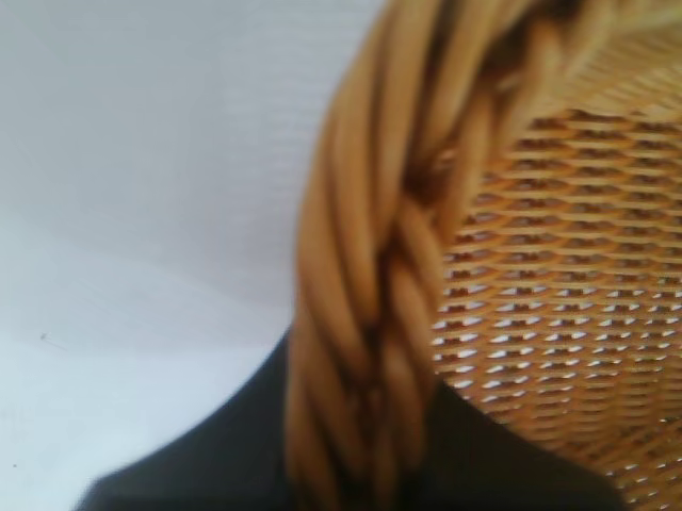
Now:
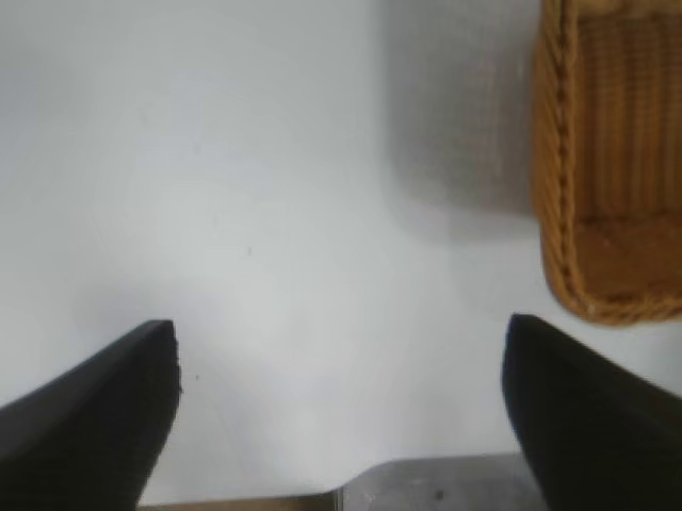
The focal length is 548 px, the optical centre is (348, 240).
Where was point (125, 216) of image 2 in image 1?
out of view
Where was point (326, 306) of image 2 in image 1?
out of view
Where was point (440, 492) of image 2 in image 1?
out of view
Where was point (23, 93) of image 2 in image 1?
out of view
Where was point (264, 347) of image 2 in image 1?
out of view
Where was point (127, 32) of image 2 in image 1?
out of view
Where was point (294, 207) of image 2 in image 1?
out of view
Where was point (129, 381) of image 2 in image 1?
on the gripper
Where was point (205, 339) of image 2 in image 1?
out of view
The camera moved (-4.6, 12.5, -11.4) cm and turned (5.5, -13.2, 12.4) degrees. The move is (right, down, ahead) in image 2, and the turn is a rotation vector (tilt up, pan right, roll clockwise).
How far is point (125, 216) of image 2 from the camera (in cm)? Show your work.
In image 1: out of view, so can't triangulate
Depth ~ 31.5 cm
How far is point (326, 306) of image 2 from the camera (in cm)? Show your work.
In image 1: out of view, so can't triangulate
Depth ~ 34.0 cm
